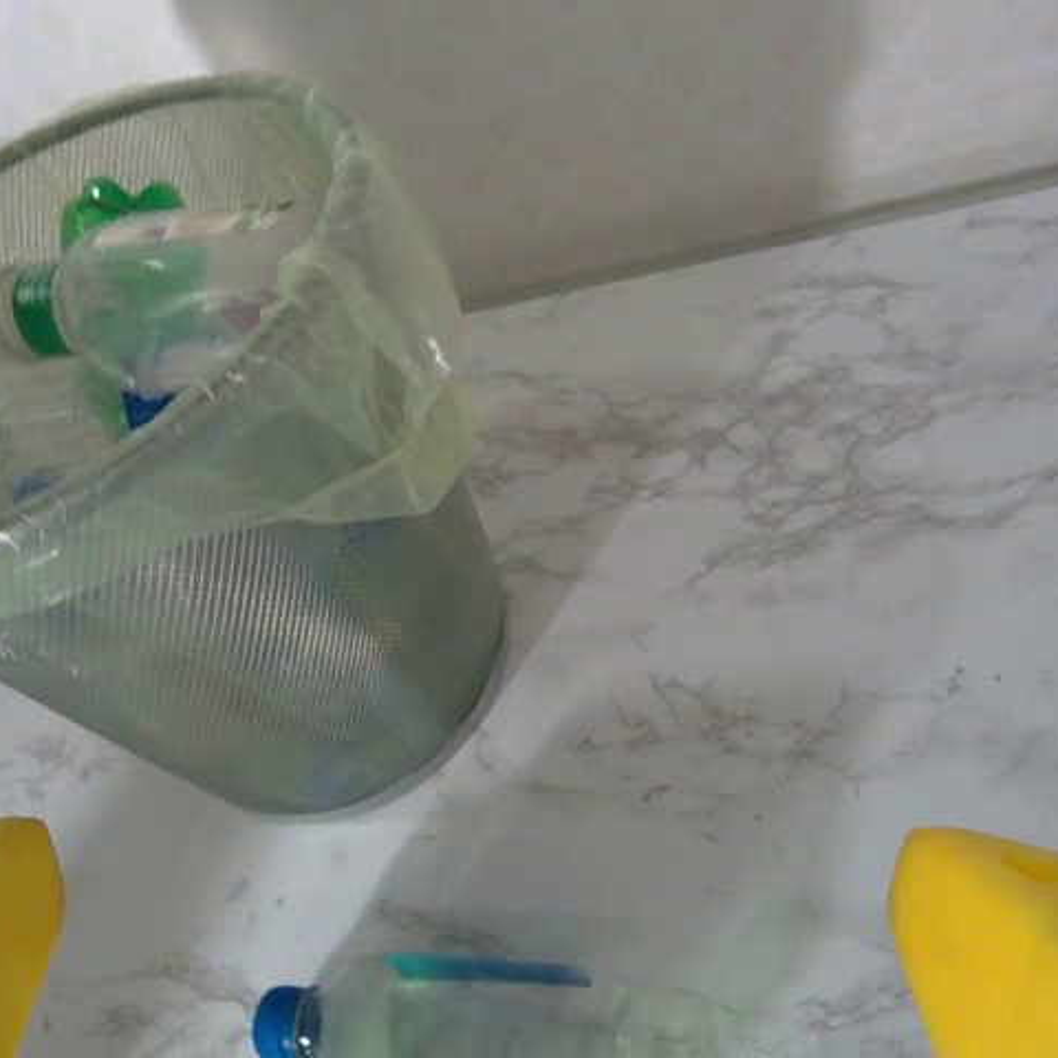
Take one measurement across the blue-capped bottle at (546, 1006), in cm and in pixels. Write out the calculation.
Real size ≈ 19.5 cm
Edges: (258, 1006), (710, 1006)
Size in the image = 710 - 258 = 452 px
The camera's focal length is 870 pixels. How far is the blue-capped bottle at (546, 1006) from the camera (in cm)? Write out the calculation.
Depth = focal length × real size / size in the image = 870 × 19.5 / 452 = 37.5 cm
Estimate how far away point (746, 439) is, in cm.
53.3
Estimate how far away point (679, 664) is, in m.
0.459
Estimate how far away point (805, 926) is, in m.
0.372
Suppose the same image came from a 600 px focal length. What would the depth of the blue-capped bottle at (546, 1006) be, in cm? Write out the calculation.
Depth = focal length × real size / size in the image = 600 × 19.5 / 452 = 25.9 cm
